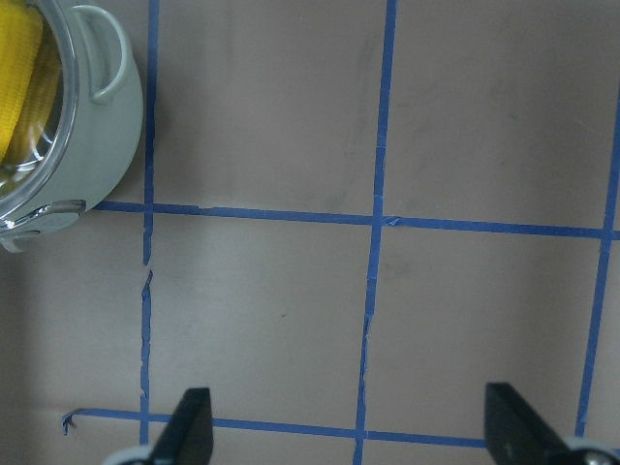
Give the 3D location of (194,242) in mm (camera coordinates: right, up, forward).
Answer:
(-132, -14, 487)

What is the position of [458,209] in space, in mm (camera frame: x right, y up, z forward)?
(149, 21, 467)

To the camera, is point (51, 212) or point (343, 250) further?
point (343, 250)

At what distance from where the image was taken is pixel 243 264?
487 mm

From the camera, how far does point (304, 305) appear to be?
48.8 centimetres

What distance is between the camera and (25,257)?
1.633 ft

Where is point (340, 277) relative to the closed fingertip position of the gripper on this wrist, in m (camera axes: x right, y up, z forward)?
(0.016, 0.008, 0.323)

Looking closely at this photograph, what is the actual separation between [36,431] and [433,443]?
1.511 feet

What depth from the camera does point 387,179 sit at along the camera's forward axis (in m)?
0.468

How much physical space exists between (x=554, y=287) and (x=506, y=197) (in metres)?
0.110

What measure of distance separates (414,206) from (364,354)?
0.556 ft

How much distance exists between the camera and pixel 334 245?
479 millimetres

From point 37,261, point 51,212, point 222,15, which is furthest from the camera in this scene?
point 37,261

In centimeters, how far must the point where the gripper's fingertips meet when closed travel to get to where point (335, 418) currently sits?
37.4

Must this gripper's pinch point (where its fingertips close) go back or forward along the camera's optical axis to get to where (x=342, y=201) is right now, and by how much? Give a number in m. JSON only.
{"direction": "forward", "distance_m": 0.313}

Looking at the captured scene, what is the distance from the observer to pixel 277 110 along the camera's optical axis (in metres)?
0.465

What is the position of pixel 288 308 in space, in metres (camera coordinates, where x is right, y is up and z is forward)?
(-0.030, -0.087, 0.490)

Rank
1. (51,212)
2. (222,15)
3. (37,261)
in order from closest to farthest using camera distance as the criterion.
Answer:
(51,212)
(222,15)
(37,261)

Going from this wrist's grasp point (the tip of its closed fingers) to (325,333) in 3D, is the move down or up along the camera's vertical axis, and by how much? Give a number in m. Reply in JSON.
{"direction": "down", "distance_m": 0.054}

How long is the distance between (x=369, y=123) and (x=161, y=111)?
0.219 metres

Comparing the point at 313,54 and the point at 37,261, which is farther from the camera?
the point at 37,261

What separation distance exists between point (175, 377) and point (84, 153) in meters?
0.267

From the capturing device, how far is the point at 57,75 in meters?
0.405

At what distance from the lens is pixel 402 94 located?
457 mm

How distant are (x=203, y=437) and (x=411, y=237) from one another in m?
0.368

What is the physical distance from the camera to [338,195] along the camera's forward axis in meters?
0.473
